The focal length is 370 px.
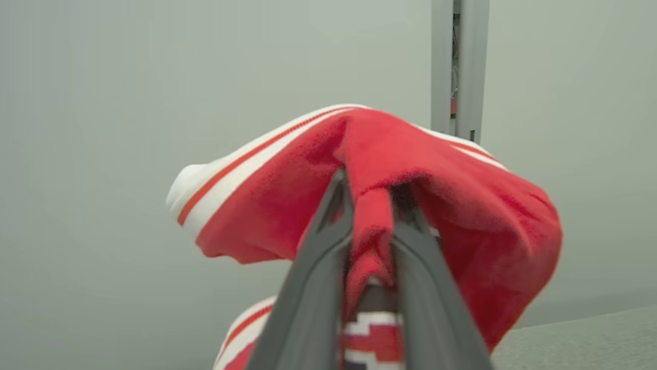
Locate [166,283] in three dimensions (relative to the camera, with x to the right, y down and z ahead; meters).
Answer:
(-0.251, 0.153, 0.600)

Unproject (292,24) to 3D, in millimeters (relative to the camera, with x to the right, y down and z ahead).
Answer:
(-46, -207, 461)

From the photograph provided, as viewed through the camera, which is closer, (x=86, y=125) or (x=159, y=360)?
(x=86, y=125)

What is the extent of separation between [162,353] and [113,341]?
0.080 metres

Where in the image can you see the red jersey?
(479, 200)

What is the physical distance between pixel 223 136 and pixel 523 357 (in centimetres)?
43.6

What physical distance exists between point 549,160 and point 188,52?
1.803ft

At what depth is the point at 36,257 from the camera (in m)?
0.575

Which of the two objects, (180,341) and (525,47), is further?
(180,341)

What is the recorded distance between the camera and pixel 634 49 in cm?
48.5

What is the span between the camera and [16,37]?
460 mm

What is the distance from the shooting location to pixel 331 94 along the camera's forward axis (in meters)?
0.497

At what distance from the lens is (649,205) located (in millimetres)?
585

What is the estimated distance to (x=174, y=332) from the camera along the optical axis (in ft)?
2.080

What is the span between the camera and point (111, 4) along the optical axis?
44.7 cm

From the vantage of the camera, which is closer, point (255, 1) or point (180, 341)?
point (255, 1)

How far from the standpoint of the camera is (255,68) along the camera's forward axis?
0.481 metres

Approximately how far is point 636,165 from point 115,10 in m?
0.799
